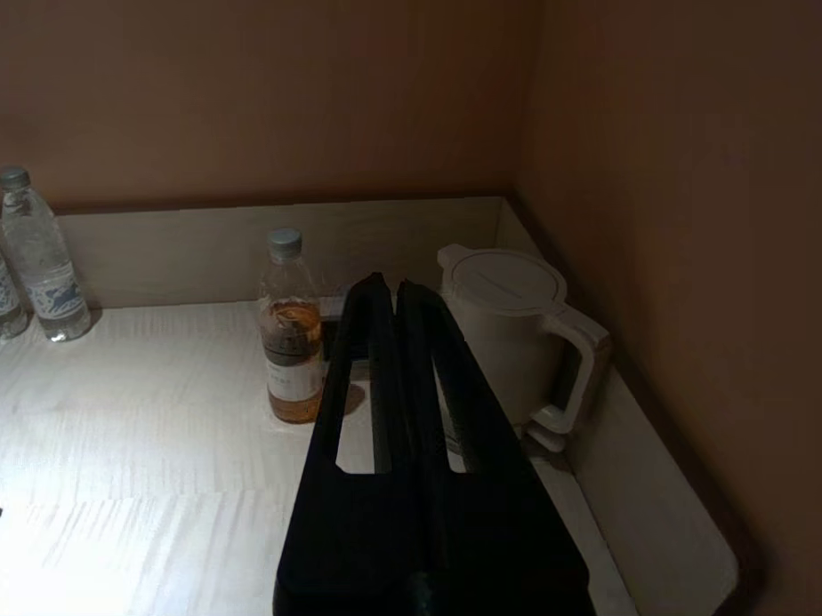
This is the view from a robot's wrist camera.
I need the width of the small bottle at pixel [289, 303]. About 6.1cm across.
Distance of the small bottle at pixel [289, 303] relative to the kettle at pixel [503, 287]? They're about 20.3cm apart.
